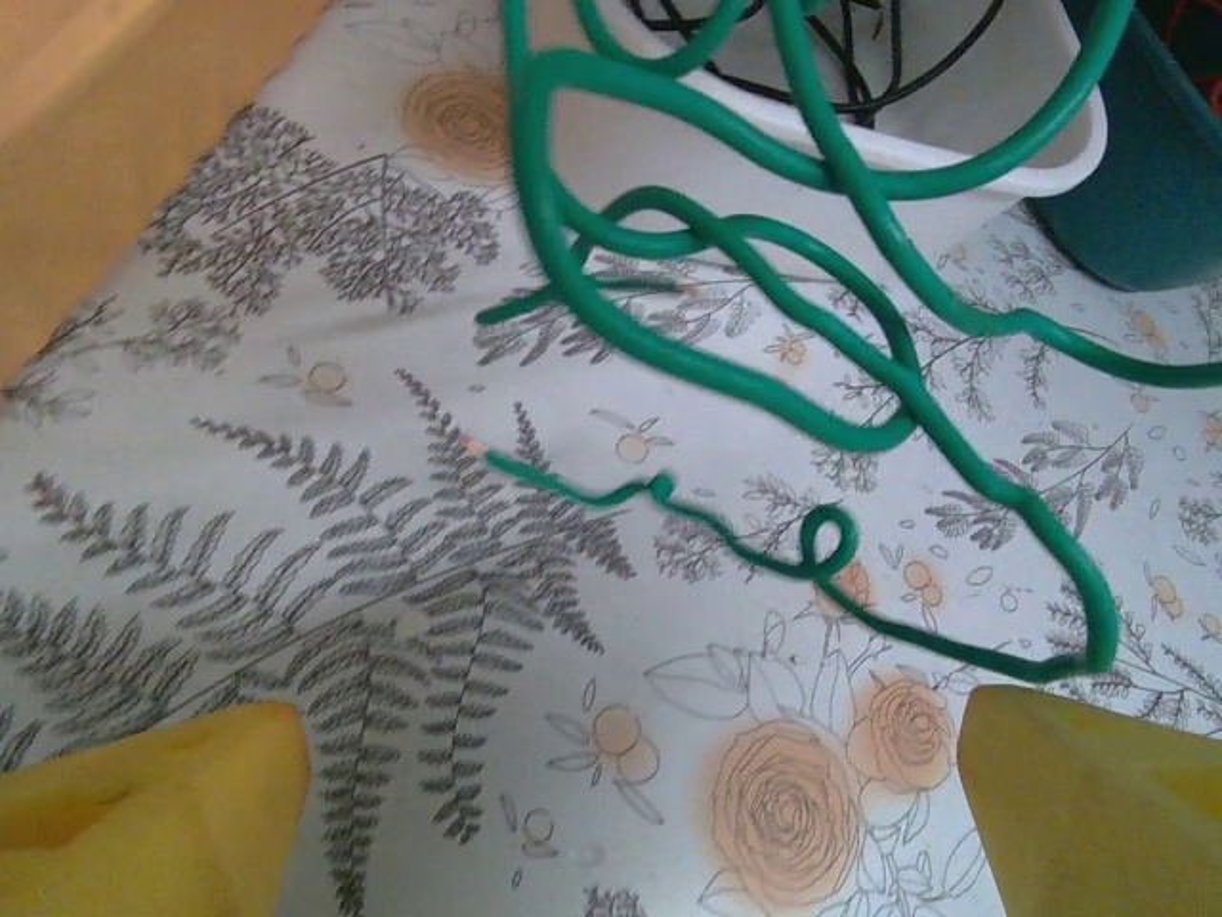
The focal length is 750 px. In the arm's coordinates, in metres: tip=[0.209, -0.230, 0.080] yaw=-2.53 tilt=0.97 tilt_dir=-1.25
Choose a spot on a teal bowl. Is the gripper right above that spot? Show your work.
Teal bowl: pixel (1138, 224)
Where the gripper would land: (510, 767)
Offset right in the picture ≈ 0.208 m
Offset up in the picture ≈ 0.178 m
Picture right, in the arm's axes = (cos(yaw), sin(yaw)) = (cos(-2.53), sin(-2.53)) = (-0.819, -0.574)
Picture up, in the arm's axes = (-sin(yaw), cos(yaw)) = (0.574, -0.819)
Move = offset right · picture right + offset up · picture up = 0.208 · (-0.819, -0.574) + 0.178 · (0.574, -0.819) = (-0.068, -0.265) m
New position = tip + move = (0.209, -0.230) + (-0.068, -0.265) = (0.141, -0.495) m
Length of the move = √((-0.068)² + (-0.265)²) = 0.274 m
Lined up (within 0.02 m)? 0.274 ≥ 0.02, so no
